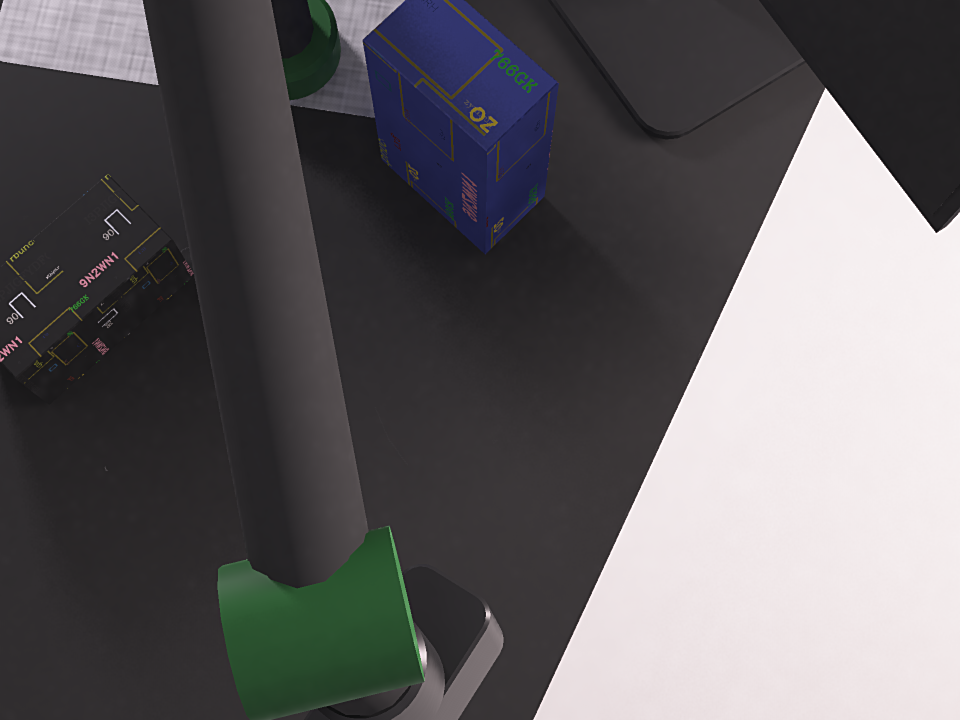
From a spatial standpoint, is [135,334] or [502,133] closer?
[502,133]

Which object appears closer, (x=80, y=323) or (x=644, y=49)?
(x=80, y=323)

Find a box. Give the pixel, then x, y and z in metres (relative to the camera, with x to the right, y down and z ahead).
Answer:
[461, 115], at (-0.010, -0.135, 0.796)

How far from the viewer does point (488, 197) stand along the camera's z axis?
0.86 meters

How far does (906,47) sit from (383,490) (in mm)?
412

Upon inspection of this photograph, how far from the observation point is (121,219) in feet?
2.92

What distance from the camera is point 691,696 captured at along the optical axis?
176.7 cm

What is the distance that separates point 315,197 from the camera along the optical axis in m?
0.97

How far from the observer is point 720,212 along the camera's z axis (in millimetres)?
969

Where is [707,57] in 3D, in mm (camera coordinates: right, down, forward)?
(156, -208, 987)

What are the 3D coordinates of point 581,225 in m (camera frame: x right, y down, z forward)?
(0.068, -0.090, 0.966)

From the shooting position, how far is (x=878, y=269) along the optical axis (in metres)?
1.91

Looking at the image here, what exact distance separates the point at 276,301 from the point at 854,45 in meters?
0.47

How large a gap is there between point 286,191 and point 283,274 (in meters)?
0.03

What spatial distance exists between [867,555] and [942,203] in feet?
3.46

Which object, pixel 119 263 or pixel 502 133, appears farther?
pixel 119 263

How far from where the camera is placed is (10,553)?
910mm

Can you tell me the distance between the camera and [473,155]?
815mm
